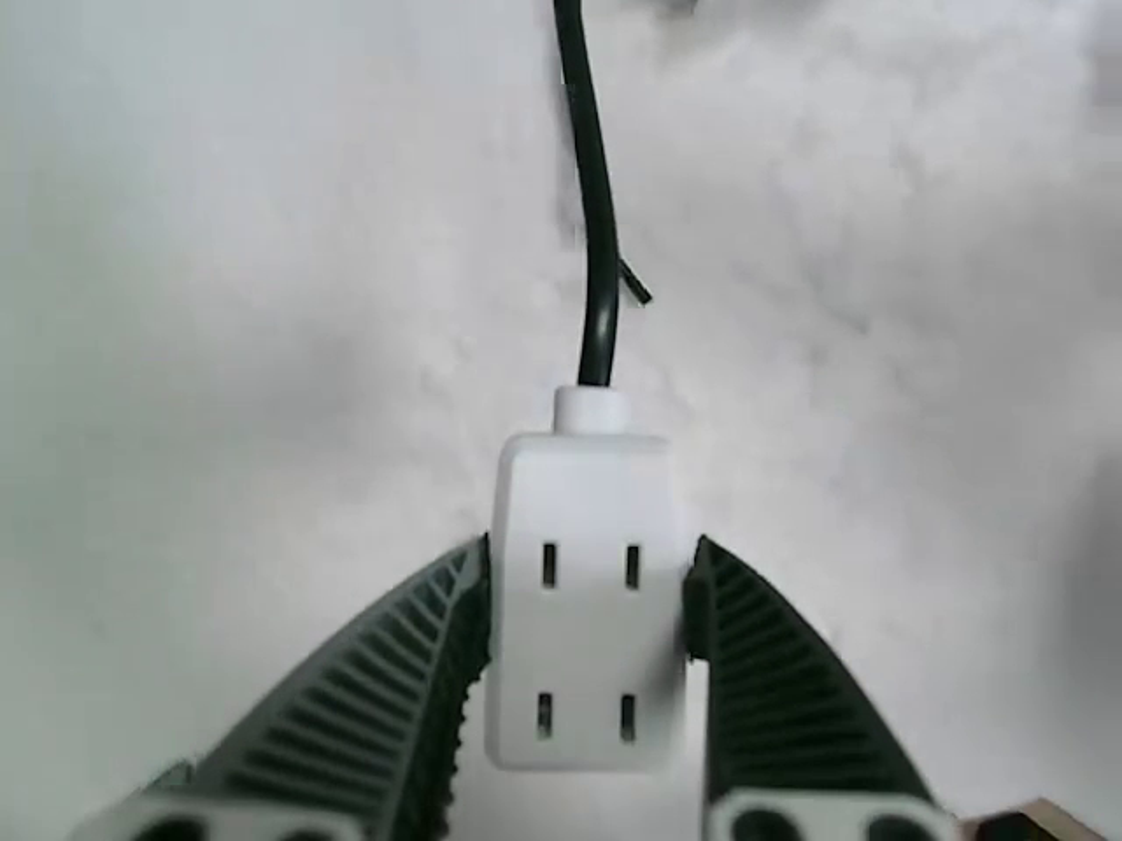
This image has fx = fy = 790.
In the real world, how wide is the plug at (x=589, y=552)?
A. 1.5 centimetres
B. 2.9 centimetres
B

What's the camera depth reading for the plug at (x=589, y=552)?
A. 5.9 centimetres
B. 12.0 centimetres
B

